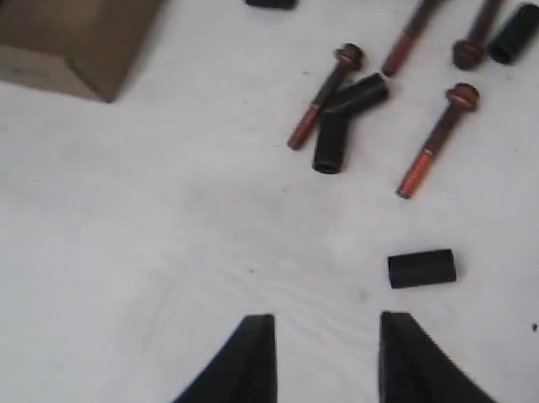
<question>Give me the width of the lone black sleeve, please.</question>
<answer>About 1.8 cm, judging by the image.</answer>
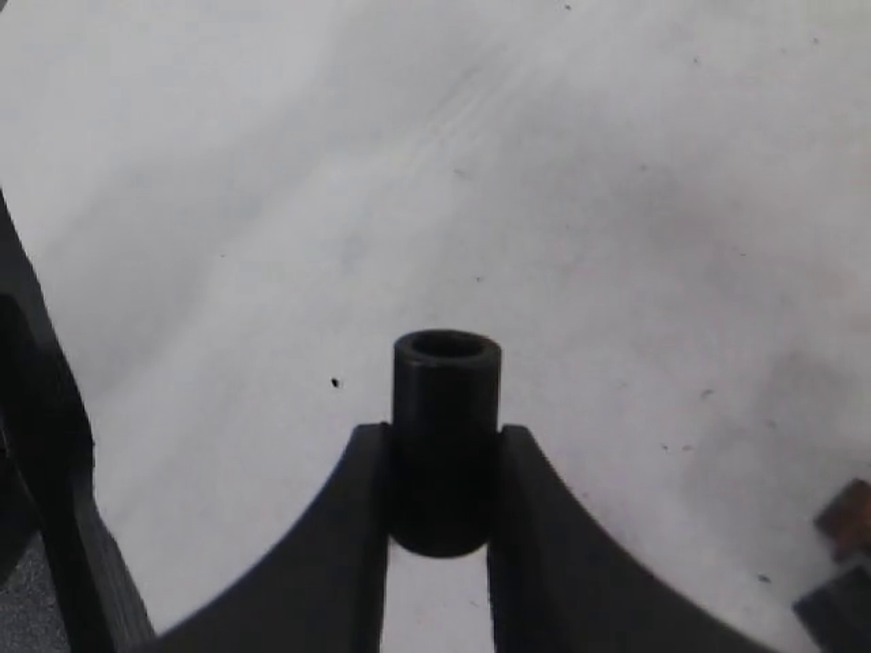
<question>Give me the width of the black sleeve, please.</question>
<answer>About 1.7 cm, judging by the image.</answer>
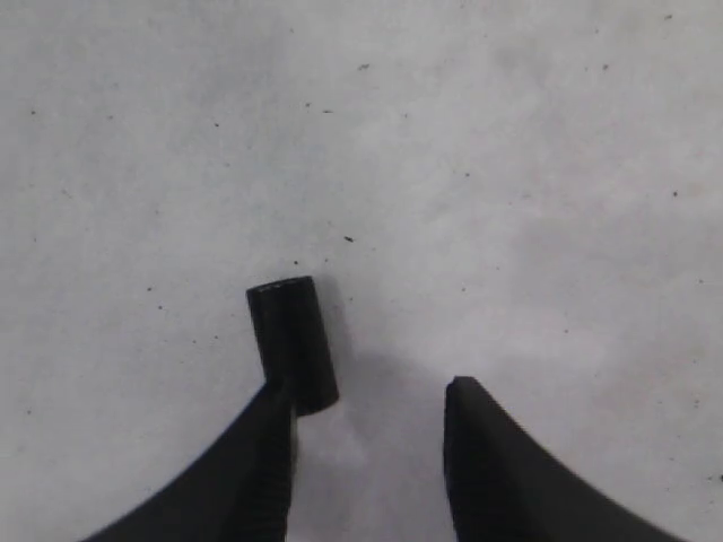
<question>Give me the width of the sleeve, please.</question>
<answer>About 1.7 cm, judging by the image.</answer>
